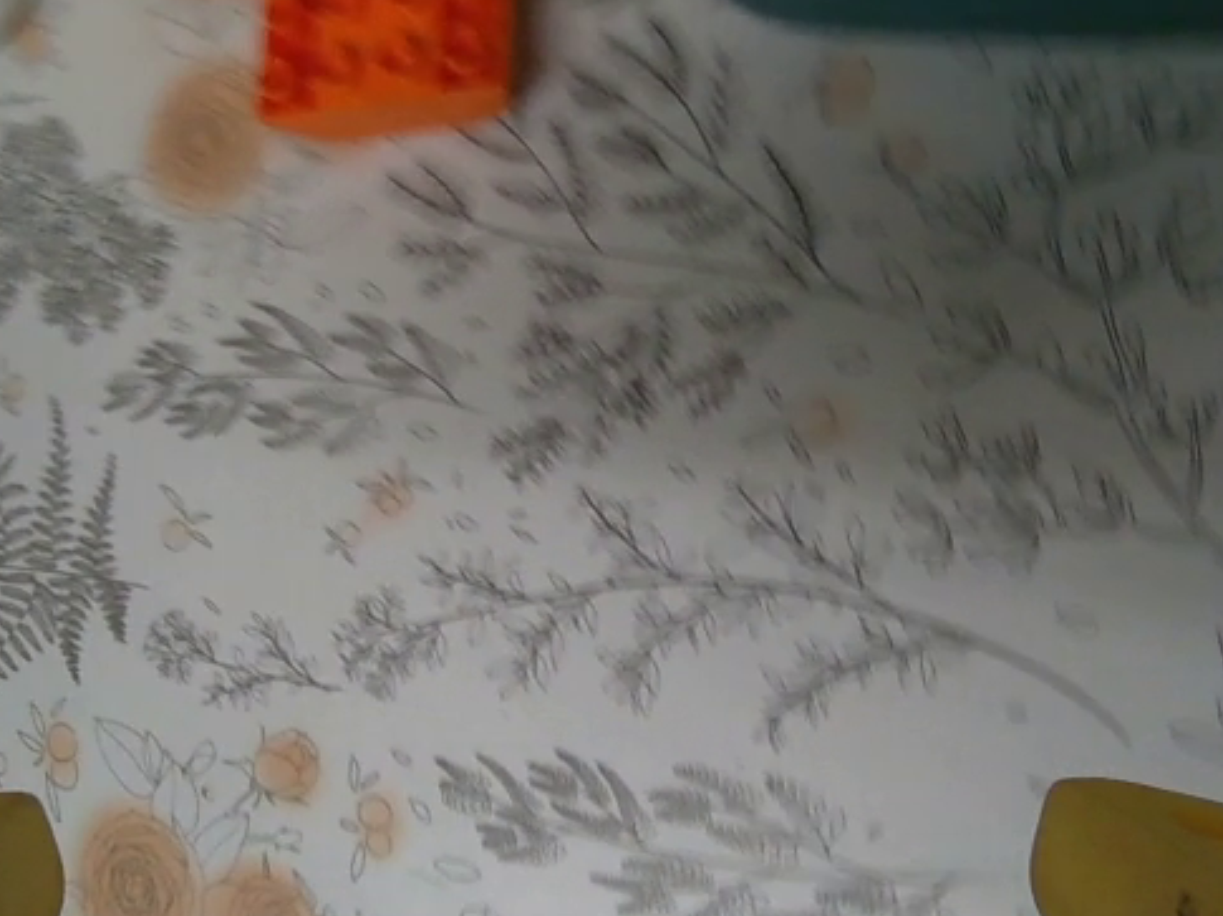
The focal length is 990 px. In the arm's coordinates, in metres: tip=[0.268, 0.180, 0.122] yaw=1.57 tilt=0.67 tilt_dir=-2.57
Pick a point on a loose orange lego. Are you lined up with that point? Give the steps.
Loose orange lego: at (394, 39)
Going straight down, the gripper lands at: (762, 695)
Error right in the image ≈ -0.068 m
Error up in the image ≈ 0.141 m
Image right, in the arm's axes = (cos(yaw), sin(yaw)) = (cos(1.57), sin(1.57)) = (0.001, 1.000)
Image up, in the arm's axes = (-sin(yaw), cos(yaw)) = (-1.000, 0.001)
Move = error right · image right + error up · image up = -0.068 · (0.001, 1.000) + 0.141 · (-1.000, 0.001) = (-0.141, -0.068) m
New position = tip + move = (0.268, 0.180) + (-0.141, -0.068) = (0.127, 0.112) m
Length of the move = √((-0.141)² + (-0.068)²) = 0.157 m
Lined up (within 0.02 m)? 0.157 ≥ 0.02, so no
